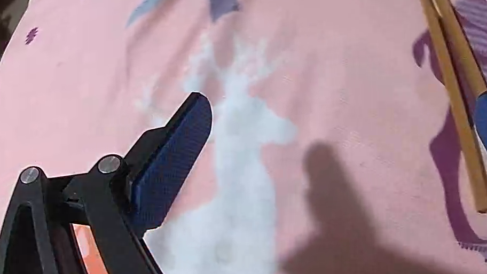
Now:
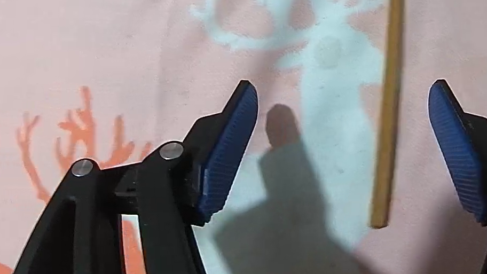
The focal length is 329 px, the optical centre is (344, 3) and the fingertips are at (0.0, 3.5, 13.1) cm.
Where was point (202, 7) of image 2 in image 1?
[142, 99]
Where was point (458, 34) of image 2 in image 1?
[350, 83]
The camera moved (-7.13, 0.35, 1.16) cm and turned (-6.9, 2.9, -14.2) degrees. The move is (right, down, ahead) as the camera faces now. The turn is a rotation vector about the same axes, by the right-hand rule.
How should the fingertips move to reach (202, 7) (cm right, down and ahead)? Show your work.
Same point in image 1: (142, 99)
Lens distortion: too large to triangulate
Estimated depth ≈ 16.1 cm
Right of the camera ≈ -7.5 cm
Down from the camera ≈ 0.2 cm
From the fingertips = (right, down, depth) - fingertips = (-7.5, 0.2, 16.1) - (0.0, 3.5, 13.1) = (-7.5, -3.3, 3.0) cm
Between the fingers? no
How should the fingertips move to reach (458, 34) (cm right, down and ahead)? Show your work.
Same point in image 1: (350, 83)
Lens distortion: small
Without the rotation = (350, 83) rotated by (6.9, -2.9, 14.2) degrees = (319, 40)
Shift in x = 319 - 458 = -139 px
Pixels from centre = 319 - 344 = -25 px
Depth = (focal length * move right - pixels from centre * move ahead) / shift = (329 * (-7.13) - (-25) * 1.16) / (-139) = (-2345.77 - (-29)) / (-139) = -2316.77 / (-139) = 16.7 cm
Right of the camera ≈ 6.1 cm
Down from the camera ≈ 1.7 cm
From the fingertips = (right, down, depth) - fingertips = (6.1, 1.7, 16.7) - (0.0, 3.5, 13.1) = (6.1, -1.8, 3.6) cm
Between the fingers? no
